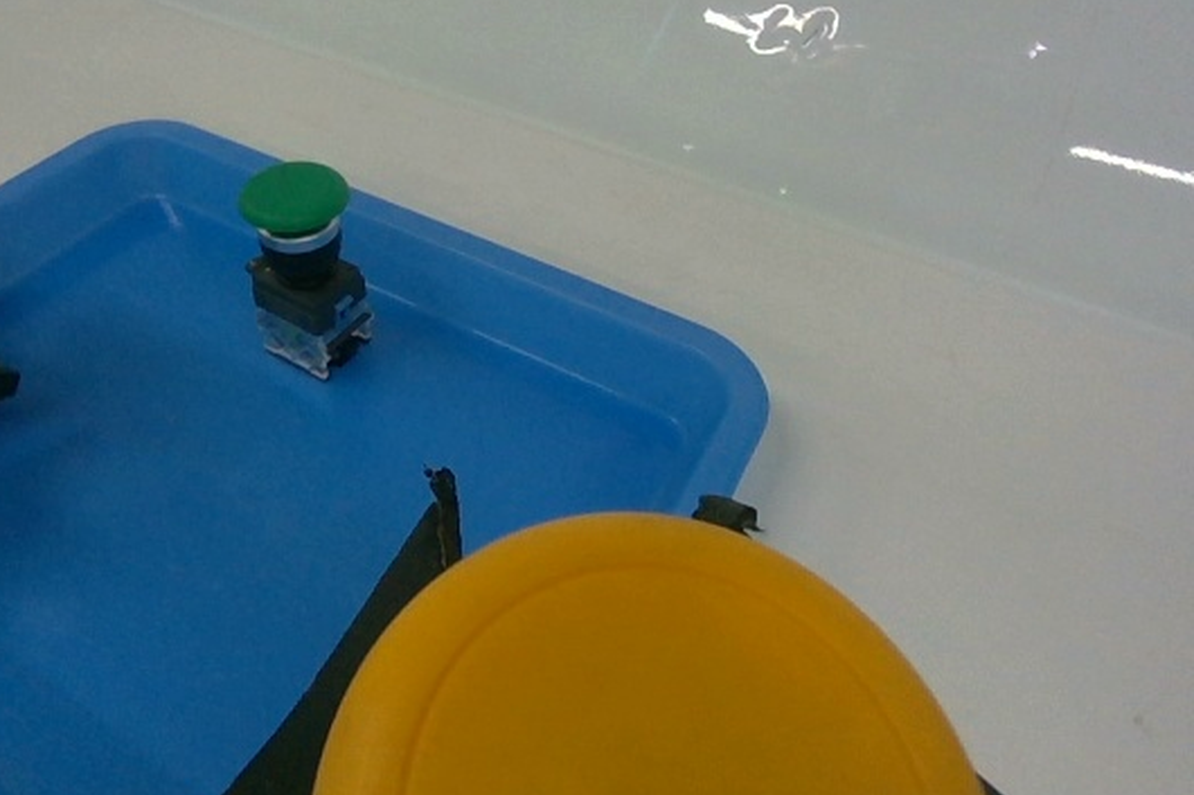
Input: Is the green button seen at column 296, row 197 lost if only the right half of the frame is kept?
Output: Yes.
Input: If something struck the tray seen at column 34, row 631 on its left as seen in the photo, would the tray seen at column 34, row 631 move toward the edge or the middle of the frame?
Output: The middle.
Input: If the robot was trying to centre the green button seen at column 296, row 197, did its aim overshoot to the right?
Output: Yes.
